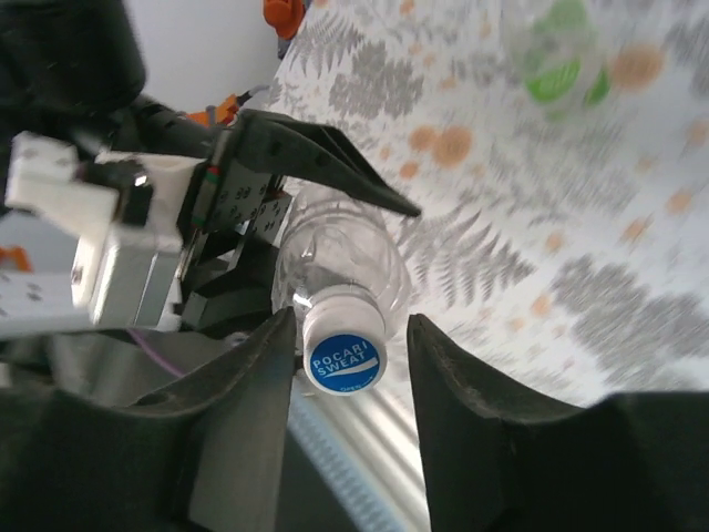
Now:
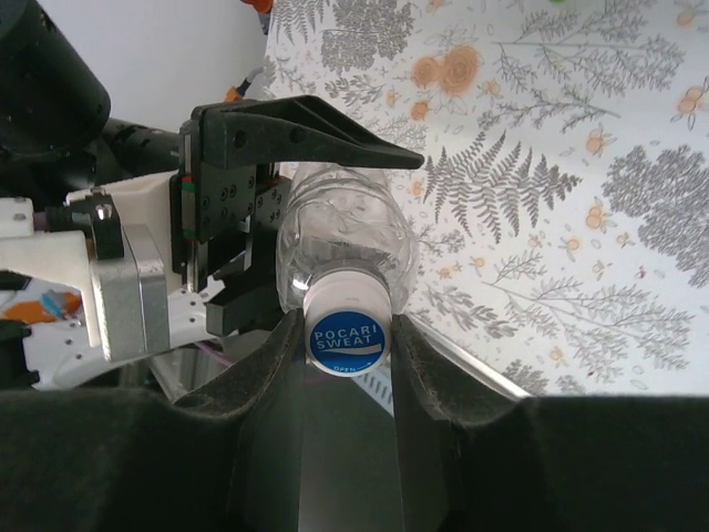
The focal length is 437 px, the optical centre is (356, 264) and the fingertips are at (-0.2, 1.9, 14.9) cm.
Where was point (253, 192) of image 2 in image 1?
[261, 199]
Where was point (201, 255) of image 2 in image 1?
[199, 244]
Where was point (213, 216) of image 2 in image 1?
[224, 211]
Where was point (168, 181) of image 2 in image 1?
[194, 167]
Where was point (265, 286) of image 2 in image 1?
[248, 289]
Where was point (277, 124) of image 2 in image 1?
[308, 145]
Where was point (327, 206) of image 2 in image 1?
[339, 233]
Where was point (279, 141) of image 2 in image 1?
[306, 160]
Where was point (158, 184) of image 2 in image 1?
[185, 167]
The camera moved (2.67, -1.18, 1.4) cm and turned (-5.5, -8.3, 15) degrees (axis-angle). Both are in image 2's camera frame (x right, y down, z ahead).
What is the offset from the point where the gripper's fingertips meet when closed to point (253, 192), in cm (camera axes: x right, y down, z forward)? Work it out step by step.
Match in image 1: (261, 199)
Lens distortion: small
With the camera's turn undone = (261, 199) rotated by (5.5, 8.3, -15) degrees = (305, 176)
Parallax in x = 305 - 253 = 52 px
Pixels from centre = 305 - 356 = -51 px
Depth = (focal length · move right - pixels from centre · move ahead) / parallax = (437 · 2.67 - (-51) · 1.4) / 52 = (1166.79 - (-71.4)) / 52 = 1238.19 / 52 = 23.8 cm
Right of the camera = (x - centre x) · depth / focal length = (253 - 356) · 23.8 / 437 = -5.6 cm
Down from the camera = (y - centre y) · depth / focal length = (192 - 264) · 23.8 / 437 = -3.9 cm
From the fingertips = (right, down, depth) - fingertips = (-5.6, -3.9, 23.8) - (-0.2, 1.9, 14.9) = (-5.4, -5.8, 8.9) cm
Is that point where the fingertips would close? no
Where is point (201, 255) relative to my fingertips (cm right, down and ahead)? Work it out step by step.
Match in image 1: (199, 244)
Lens distortion: small
With the camera's turn undone = (199, 244) rotated by (5.5, 8.3, -15) degrees = (261, 236)
Parallax in x = 261 - 201 = 60 px
Pixels from centre = 261 - 356 = -95 px
Depth = (focal length · move right - pixels from centre · move ahead) / parallax = (437 · 2.67 - (-95) · 1.4) / 60 = (1166.79 - (-133)) / 60 = 1299.79 / 60 = 21.7 cm
Right of the camera = (x - centre x) · depth / focal length = (201 - 356) · 21.7 / 437 = -7.7 cm
Down from the camera = (y - centre y) · depth / focal length = (255 - 264) · 21.7 / 437 = -0.4 cm
From the fingertips = (right, down, depth) - fingertips = (-7.7, -0.4, 21.7) - (-0.2, 1.9, 14.9) = (-7.5, -2.3, 6.8) cm
Is that point where the fingertips would close? no
